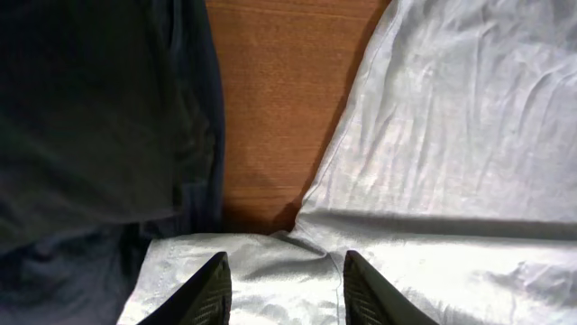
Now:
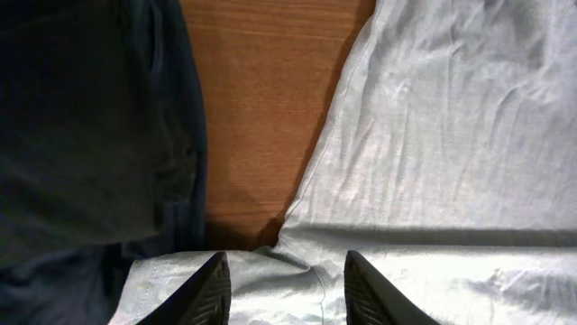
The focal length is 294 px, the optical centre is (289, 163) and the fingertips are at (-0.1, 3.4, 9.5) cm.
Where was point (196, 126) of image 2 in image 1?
[214, 107]
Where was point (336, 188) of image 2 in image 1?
[354, 174]
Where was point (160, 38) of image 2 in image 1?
[179, 15]
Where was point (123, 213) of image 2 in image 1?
[141, 194]
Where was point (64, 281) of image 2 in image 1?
[85, 257]
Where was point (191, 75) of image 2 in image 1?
[210, 54]
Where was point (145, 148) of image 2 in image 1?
[164, 128]
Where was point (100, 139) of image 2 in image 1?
[120, 119]
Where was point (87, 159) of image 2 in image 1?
[107, 138]
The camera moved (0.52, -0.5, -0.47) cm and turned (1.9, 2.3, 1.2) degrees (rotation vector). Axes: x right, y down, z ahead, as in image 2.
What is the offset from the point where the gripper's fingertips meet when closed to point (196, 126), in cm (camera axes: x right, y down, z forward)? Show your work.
Same point in image 1: (214, 107)
Lens distortion: small
Corrected for the turn = (214, 107) rotated by (-1.9, -2.3, -1.2) degrees = (201, 118)
Parallax in y = 118 − 126 = -8 px, too small to triangulate
Depth by eye ≈ 21.7 cm
Right of the camera = (x − centre x) × depth / focal length = (196 − 289) × 21.7 / 294 = -6.9 cm
Down from the camera = (y − centre y) × depth / focal length = (126 − 163) × 21.7 / 294 = -2.7 cm
From the fingertips = (right, down, depth) − fingertips = (-6.9, -2.7, 21.7) − (-0.1, 3.4, 9.5) = (-6.8, -6.1, 12.2) cm
Would closing now pinch that exact spot? no
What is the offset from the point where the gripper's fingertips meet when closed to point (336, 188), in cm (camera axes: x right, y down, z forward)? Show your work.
Same point in image 1: (354, 174)
Lens distortion: small
Corrected for the turn = (354, 174) rotated by (-1.9, -2.3, -1.2) degrees = (342, 182)
Parallax in x = 342 − 336 = 6 px, too small to triangulate
Depth by eye ≈ 24.9 cm
Right of the camera = (x − centre x) × depth / focal length = (336 − 289) × 24.9 / 294 = 4.0 cm
Down from the camera = (y − centre y) × depth / focal length = (188 − 163) × 24.9 / 294 = 2.1 cm
From the fingertips = (right, down, depth) − fingertips = (4.0, 2.1, 24.9) − (-0.1, 3.4, 9.5) = (4.1, -1.3, 15.4) cm
Would closing now pinch that exact spot? no
